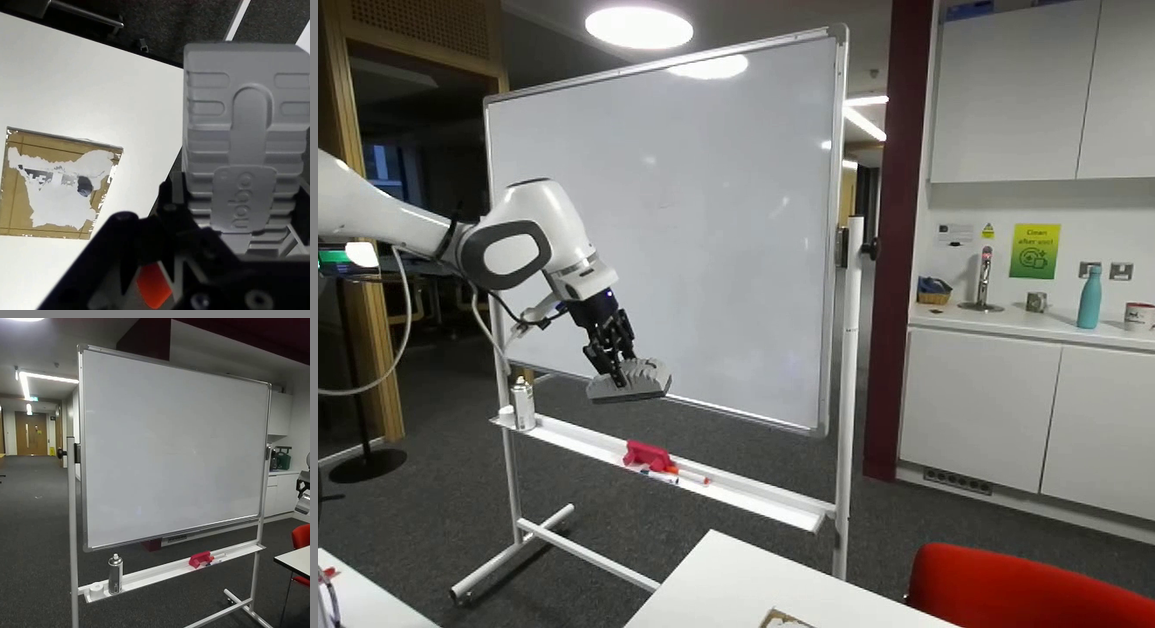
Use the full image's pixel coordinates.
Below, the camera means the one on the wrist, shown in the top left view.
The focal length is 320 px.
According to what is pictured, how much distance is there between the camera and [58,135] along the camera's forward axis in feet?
1.878

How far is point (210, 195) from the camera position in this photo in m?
0.146

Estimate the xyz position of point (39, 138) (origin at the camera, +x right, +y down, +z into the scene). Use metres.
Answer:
(-0.198, -0.029, 0.569)

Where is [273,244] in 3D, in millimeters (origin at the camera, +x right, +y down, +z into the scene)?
(61, 46, 157)

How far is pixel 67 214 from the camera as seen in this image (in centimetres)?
69.6

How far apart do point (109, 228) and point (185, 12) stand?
122.7cm

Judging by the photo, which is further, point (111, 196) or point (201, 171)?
point (111, 196)

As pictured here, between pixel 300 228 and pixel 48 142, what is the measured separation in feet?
1.657

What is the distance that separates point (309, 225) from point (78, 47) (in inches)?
17.30

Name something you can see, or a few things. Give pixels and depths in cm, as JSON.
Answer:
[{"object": "brown panel", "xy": [55, 195], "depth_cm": 65.4}, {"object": "ridged grey nobo whiteboard eraser", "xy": [249, 129], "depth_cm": 13.3}]

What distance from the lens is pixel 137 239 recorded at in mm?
121

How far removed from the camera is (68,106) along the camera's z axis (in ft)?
1.779

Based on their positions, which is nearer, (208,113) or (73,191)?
(208,113)

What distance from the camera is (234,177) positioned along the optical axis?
0.463 ft

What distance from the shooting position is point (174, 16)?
3.937 feet

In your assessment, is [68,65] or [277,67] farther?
[68,65]

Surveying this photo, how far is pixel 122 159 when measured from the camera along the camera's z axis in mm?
627

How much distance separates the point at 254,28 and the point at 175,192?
129.5cm
